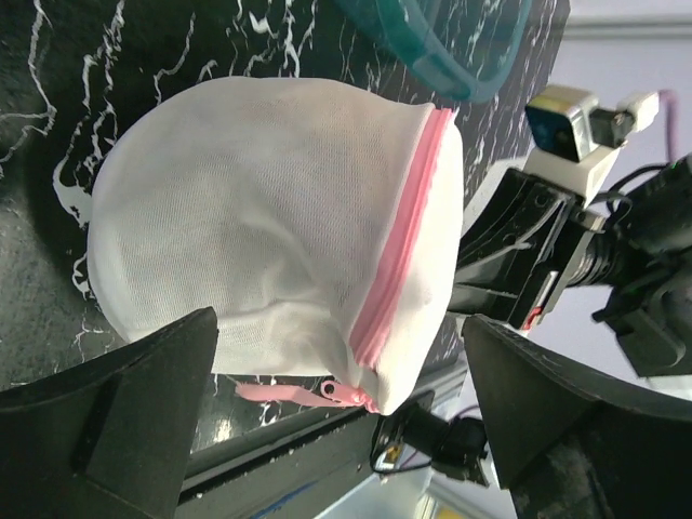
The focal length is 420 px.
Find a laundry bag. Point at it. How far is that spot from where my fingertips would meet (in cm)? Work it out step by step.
Where the fingertips would meet: at (342, 318), depth ≈ 14.9 cm
Laundry bag: at (289, 204), depth ≈ 15.6 cm
Forward = object depth - fingertip depth = 15.6 - 14.9 = 0.7 cm
Right of the fingertips ≈ -2.0 cm
Down from the fingertips ≈ -4.1 cm
Straight-line distance = √(forward² + right² + down²) = √(0.7² + (-2.0)² + (-4.1)²) = 4.6 cm
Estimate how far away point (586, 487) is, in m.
0.069
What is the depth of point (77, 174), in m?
0.202
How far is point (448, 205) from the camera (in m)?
0.159
